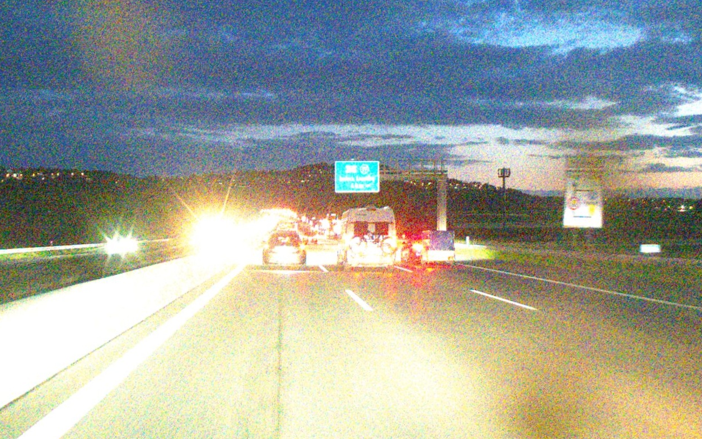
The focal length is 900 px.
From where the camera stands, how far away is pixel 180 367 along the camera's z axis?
10.1m

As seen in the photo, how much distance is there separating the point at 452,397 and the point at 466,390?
503 millimetres

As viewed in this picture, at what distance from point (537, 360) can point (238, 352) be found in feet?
12.4

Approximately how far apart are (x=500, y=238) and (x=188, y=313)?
44736 mm

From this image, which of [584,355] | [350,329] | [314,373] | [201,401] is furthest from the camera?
[350,329]

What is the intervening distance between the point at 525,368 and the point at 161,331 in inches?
231

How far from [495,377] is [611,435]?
2.81m

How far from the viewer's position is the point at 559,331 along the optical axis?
14717 mm

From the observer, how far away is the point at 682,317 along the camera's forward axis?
17.6 m

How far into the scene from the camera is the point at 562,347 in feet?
41.7

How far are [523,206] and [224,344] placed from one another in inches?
1397

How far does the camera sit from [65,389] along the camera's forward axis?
8.65m

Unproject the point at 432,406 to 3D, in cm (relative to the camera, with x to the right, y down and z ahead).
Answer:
(73, 160, 818)

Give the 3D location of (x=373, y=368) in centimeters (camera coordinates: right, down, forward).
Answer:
(26, 165, 1051)

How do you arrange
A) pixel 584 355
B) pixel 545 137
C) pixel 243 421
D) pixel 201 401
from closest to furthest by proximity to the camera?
pixel 243 421 → pixel 201 401 → pixel 584 355 → pixel 545 137

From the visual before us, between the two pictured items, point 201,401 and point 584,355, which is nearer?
point 201,401

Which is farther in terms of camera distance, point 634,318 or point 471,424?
point 634,318

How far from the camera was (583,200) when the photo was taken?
150 ft

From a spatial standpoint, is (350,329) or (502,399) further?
(350,329)

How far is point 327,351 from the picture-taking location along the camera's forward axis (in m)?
11.9

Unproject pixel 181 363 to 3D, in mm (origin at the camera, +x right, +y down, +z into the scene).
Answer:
(-1995, 1618, 10554)

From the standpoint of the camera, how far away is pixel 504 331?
1474 cm

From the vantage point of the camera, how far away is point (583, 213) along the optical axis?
4566 centimetres
